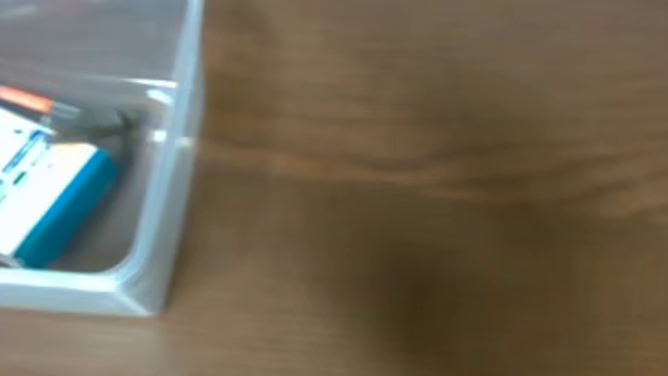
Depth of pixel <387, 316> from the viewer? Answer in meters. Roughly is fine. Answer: Roughly 0.34 meters.
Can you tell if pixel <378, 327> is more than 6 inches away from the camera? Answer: yes
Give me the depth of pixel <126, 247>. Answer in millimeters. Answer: The depth is 351 millimeters.
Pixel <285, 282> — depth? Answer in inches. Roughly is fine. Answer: The camera is 14 inches from pixel <285, 282>.
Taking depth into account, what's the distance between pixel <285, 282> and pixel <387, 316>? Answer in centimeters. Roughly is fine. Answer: About 6 centimeters.
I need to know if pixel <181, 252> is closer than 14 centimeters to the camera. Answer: no
